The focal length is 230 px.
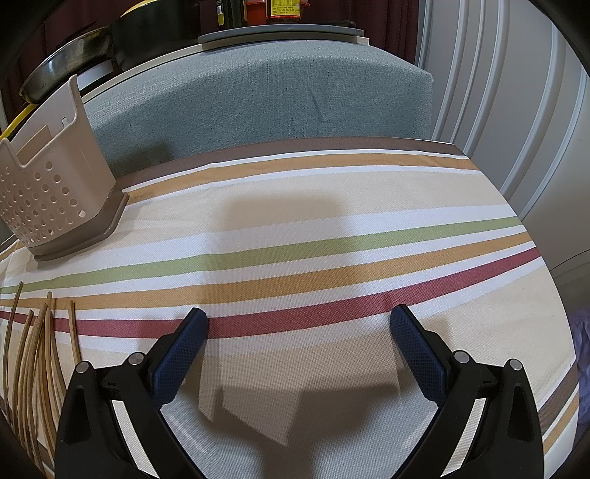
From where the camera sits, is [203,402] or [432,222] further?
[432,222]

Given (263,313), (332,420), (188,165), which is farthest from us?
(188,165)

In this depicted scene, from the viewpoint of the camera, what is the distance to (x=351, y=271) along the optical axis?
5.14 inches

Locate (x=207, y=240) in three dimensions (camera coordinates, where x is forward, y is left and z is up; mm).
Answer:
(145, 62, 5)

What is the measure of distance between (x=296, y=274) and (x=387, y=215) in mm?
83

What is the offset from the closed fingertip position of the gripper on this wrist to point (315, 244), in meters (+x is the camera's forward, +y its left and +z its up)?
(0.013, -0.010, 0.039)

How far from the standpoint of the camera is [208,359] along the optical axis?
0.100 meters

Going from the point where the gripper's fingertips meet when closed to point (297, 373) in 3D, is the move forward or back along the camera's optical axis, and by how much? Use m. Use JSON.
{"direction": "back", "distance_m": 0.032}

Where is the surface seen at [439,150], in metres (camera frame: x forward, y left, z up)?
(0.227, -0.181, 0.125)

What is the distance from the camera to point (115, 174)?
305 mm

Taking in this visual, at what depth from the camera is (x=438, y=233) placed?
5.81 inches

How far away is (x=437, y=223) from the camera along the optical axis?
0.154 meters

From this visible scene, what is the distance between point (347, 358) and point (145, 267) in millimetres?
141

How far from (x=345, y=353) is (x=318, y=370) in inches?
0.63

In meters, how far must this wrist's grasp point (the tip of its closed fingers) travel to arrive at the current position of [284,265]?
0.028

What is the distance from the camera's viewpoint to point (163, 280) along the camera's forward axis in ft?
0.417

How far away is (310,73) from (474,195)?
266 millimetres

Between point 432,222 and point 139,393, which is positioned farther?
point 432,222

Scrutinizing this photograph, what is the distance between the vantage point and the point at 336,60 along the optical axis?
0.237 m

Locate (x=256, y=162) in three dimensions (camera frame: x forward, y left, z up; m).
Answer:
(0.199, 0.038, 0.081)

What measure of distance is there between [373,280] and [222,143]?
0.310 meters

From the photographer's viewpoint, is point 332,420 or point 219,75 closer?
point 332,420

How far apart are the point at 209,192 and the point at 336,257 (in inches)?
4.58

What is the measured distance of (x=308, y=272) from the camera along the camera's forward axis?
0.131 m

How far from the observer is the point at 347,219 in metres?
0.155

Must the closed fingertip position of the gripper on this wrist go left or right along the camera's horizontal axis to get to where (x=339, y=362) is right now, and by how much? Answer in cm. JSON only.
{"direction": "right", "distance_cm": 1.9}

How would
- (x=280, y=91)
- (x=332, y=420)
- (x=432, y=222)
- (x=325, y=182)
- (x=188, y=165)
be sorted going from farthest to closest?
(x=280, y=91) > (x=188, y=165) > (x=325, y=182) > (x=432, y=222) > (x=332, y=420)
